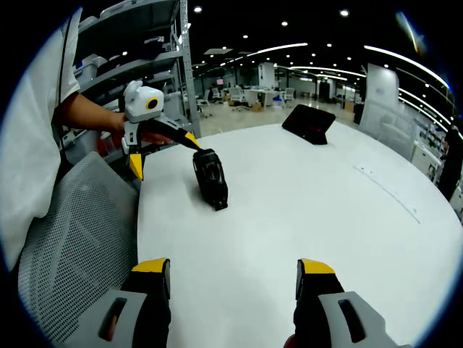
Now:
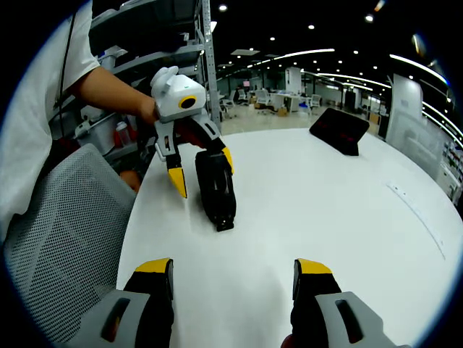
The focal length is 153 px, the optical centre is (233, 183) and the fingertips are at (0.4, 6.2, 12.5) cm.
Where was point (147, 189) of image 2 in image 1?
[149, 189]
